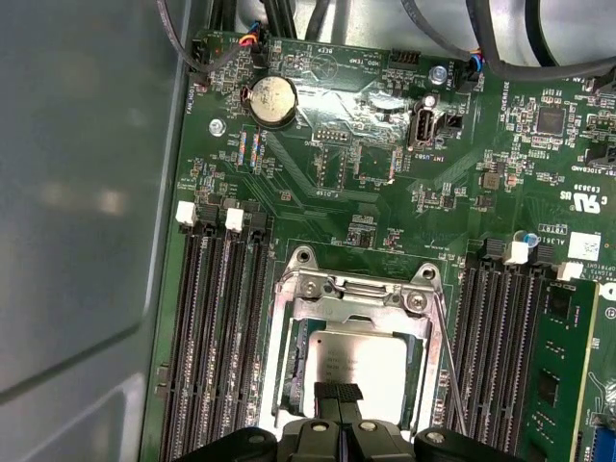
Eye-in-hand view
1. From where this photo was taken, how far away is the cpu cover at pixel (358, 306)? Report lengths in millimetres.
163 mm
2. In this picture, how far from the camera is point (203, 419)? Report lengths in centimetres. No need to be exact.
17 cm
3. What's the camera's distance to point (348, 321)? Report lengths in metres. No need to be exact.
0.16 m
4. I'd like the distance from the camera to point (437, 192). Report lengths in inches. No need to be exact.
7 in
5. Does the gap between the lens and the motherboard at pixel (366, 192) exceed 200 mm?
nope
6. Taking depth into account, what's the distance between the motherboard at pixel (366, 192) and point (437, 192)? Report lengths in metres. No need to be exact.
0.03 m
